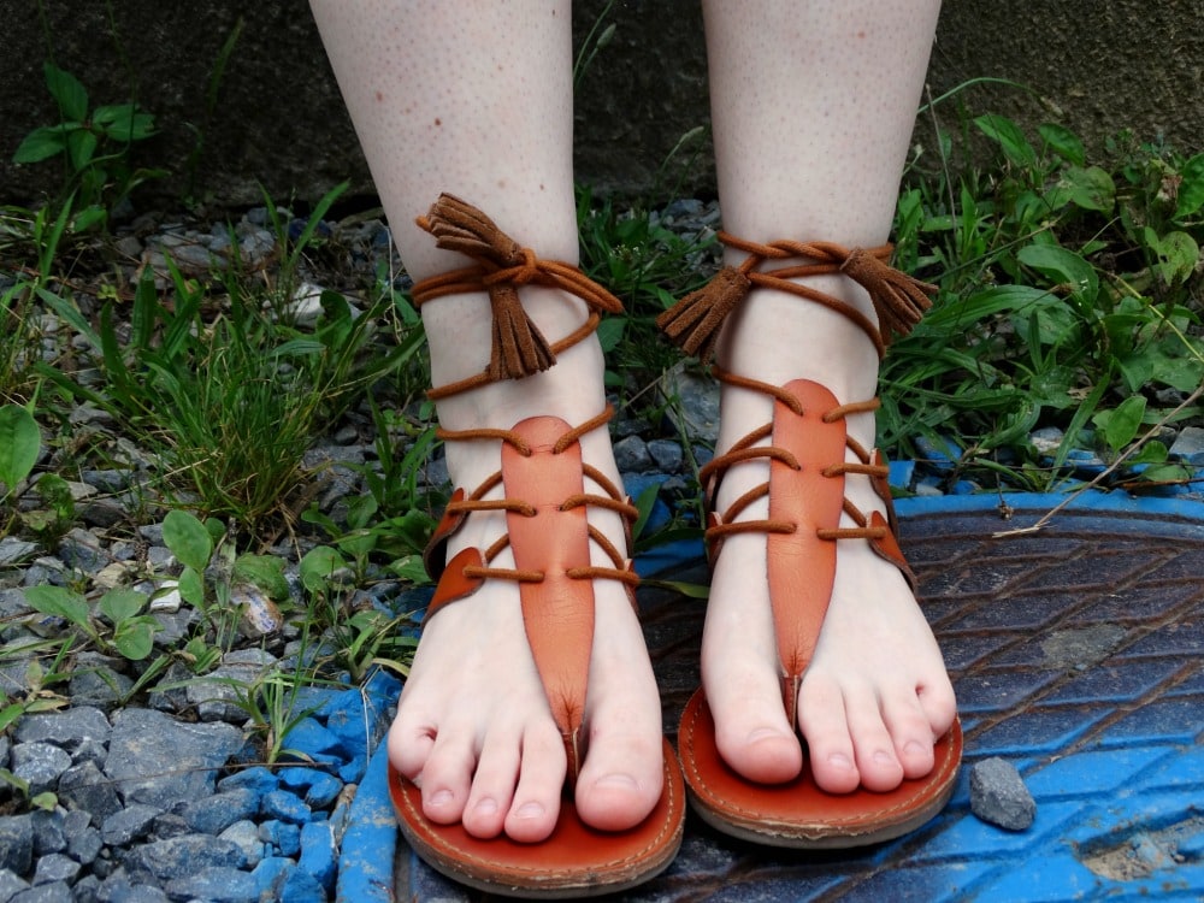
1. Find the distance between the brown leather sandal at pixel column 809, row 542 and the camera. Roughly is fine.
67 cm
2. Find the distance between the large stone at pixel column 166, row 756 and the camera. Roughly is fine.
66 cm
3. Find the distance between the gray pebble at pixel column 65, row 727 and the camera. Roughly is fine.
67 cm
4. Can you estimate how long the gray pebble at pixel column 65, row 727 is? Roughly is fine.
3 cm
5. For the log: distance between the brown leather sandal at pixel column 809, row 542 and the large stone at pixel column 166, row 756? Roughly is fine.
25 cm
